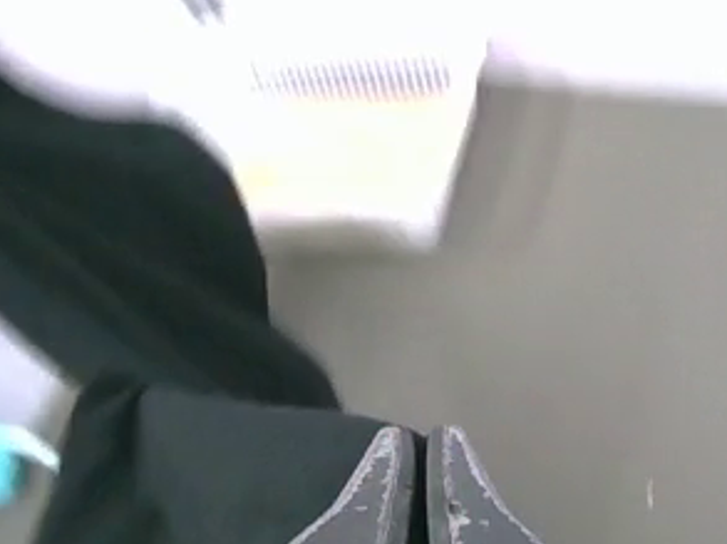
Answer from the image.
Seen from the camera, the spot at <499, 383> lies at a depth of 0.790 m.
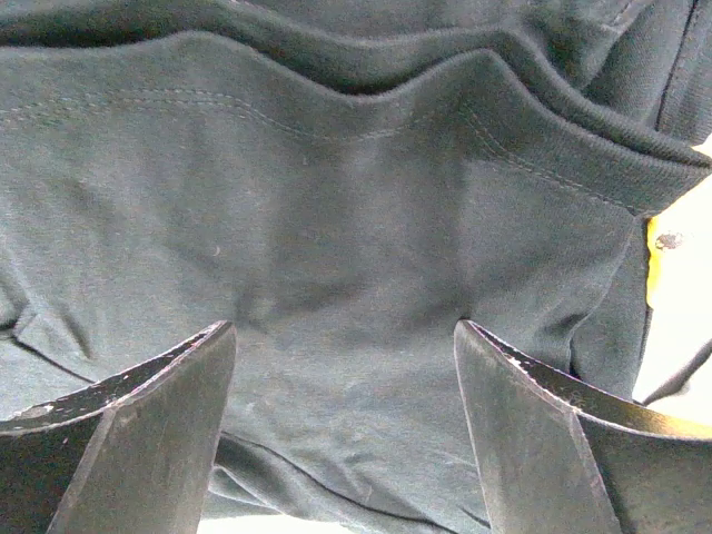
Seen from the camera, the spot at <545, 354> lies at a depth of 0.140 m.
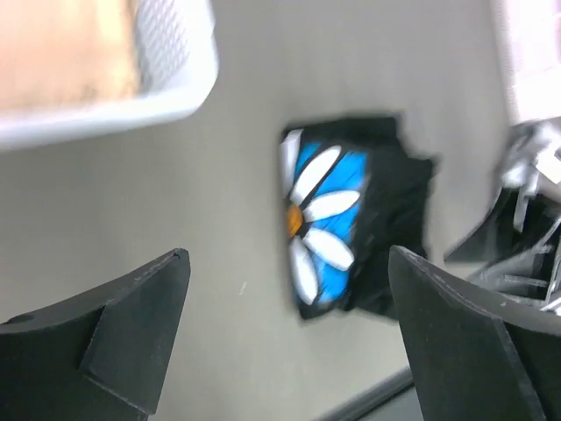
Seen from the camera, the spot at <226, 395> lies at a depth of 0.436 m.
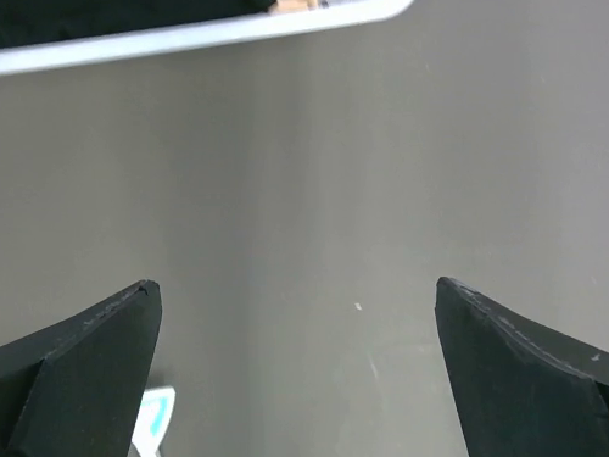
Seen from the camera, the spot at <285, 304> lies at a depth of 0.423 m.
